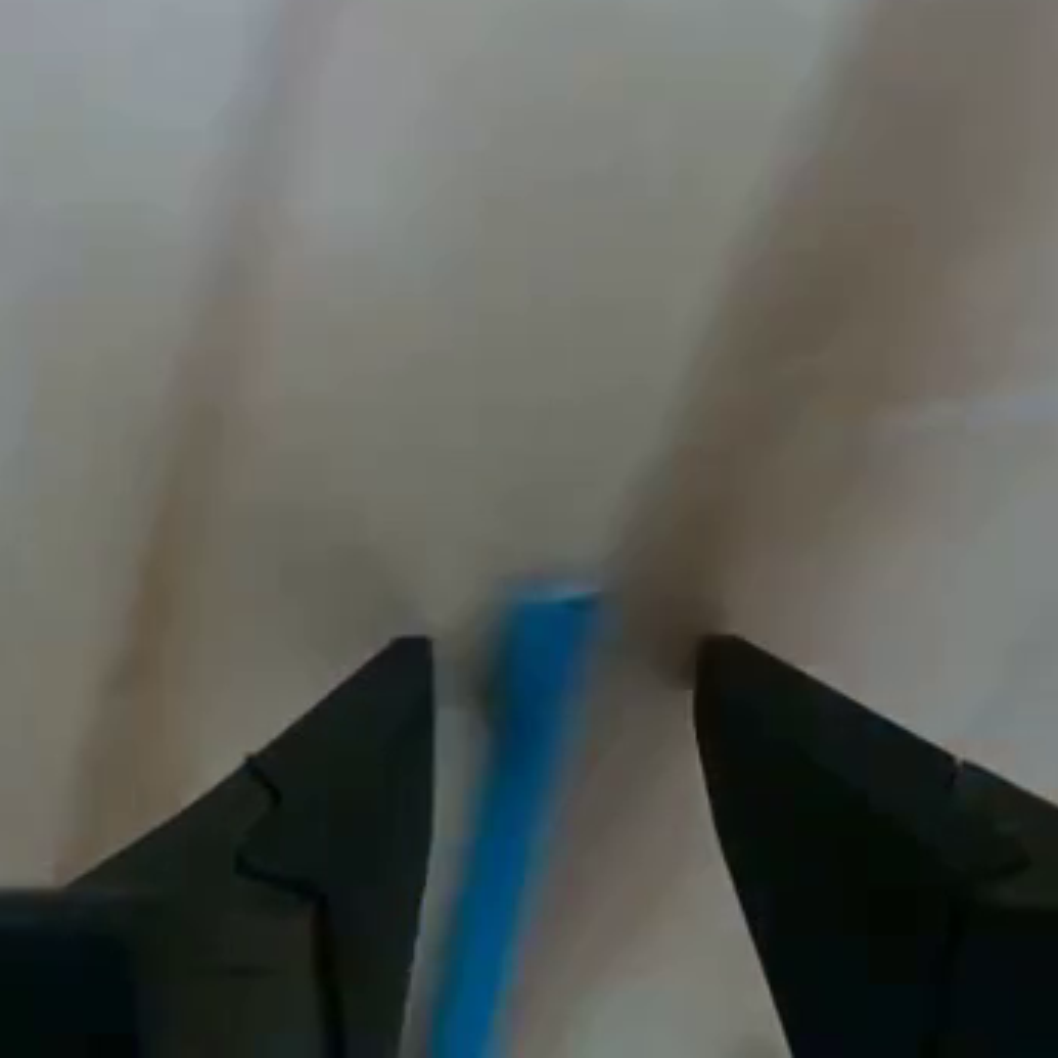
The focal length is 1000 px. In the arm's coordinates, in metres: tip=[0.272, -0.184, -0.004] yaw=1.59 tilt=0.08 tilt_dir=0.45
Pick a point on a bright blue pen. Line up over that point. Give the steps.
Bright blue pen: at (522, 798)
Going straight down, the gripper lands at: (572, 673)
Offset right in the image ≈ -0.005 m
Offset up in the image ≈ -0.018 m
Image right, in the arm's axes = (cos(yaw), sin(yaw)) = (cos(1.59), sin(1.59)) = (-0.019, 1.000)
Image up, in the arm's axes = (-sin(yaw), cos(yaw)) = (-1.000, -0.019)
Move = offset right × image right + offset up × image up = -0.005 × (-0.019, 1.000) + (-0.018) × (-1.000, -0.019) = (0.018, -0.005) m
Target = tip + move = (0.272, -0.184) + (0.018, -0.005) = (0.290, -0.189) m
Distance to move = √(0.018² + (-0.005)²) = 0.019 m
Already lined up (within 0.02 m)? 0.019 < 0.02, so yes
